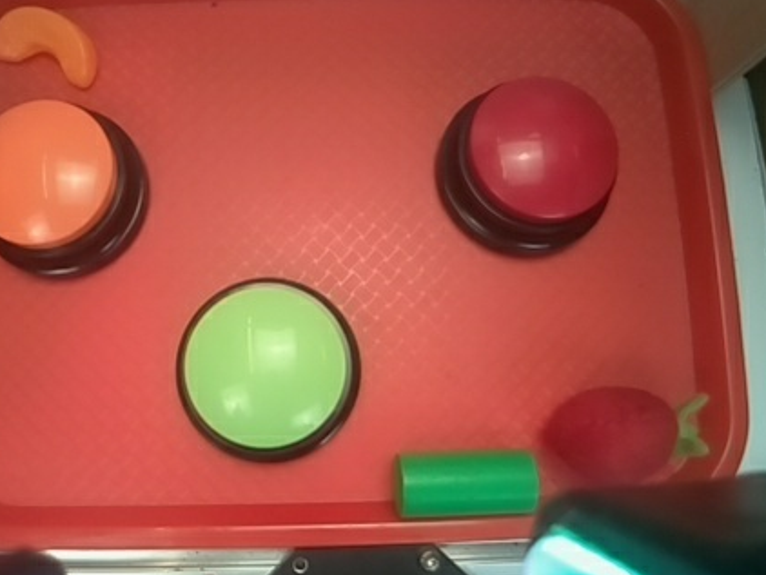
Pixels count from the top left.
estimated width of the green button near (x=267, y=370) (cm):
7.8
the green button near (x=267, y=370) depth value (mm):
260
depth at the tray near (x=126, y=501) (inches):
11.4
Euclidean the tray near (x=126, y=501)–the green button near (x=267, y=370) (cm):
10.0
